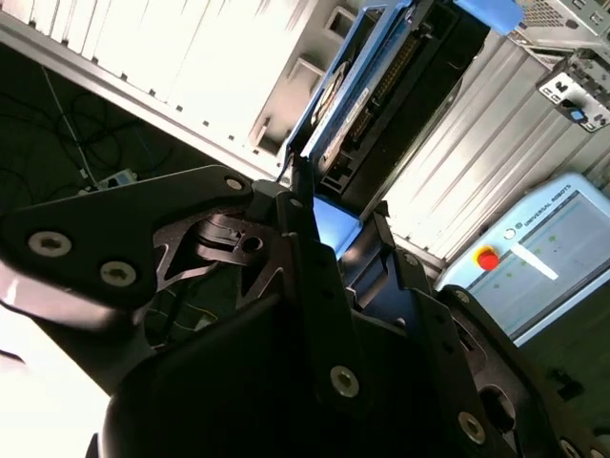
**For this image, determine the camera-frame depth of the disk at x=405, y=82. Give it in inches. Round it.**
It's roughly 5 in from the lens.

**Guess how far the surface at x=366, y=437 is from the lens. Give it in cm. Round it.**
Maybe 6 cm.

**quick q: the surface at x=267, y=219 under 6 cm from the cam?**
No.

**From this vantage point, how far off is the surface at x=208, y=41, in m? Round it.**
Depth: 0.47 m.

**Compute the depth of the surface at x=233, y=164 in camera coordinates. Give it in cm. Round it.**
Maybe 55 cm.

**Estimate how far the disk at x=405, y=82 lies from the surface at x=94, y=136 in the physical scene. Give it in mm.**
Roughly 1452 mm in a straight line.

